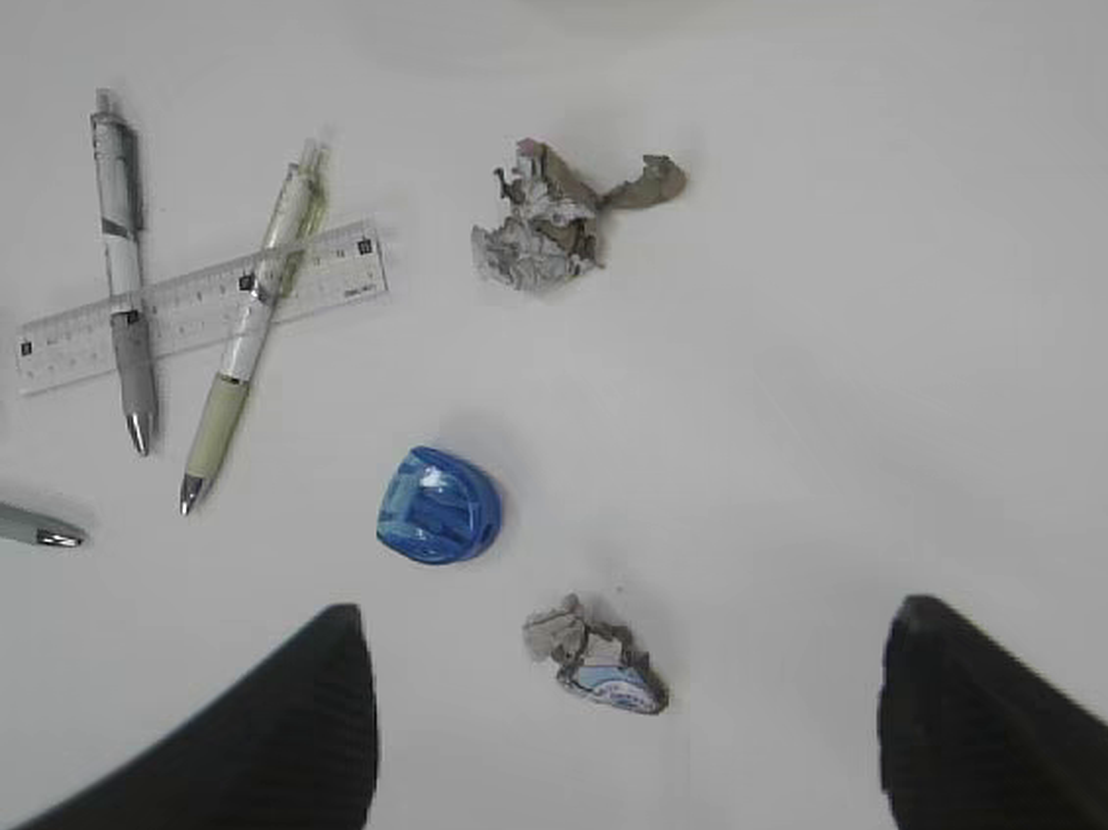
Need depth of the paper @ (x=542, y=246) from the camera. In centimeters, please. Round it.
The depth is 33 cm.
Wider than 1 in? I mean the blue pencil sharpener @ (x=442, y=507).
yes
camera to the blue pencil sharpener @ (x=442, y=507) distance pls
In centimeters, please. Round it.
Around 33 cm.
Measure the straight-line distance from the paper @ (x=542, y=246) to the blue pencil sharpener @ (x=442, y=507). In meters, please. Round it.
Around 0.10 m.
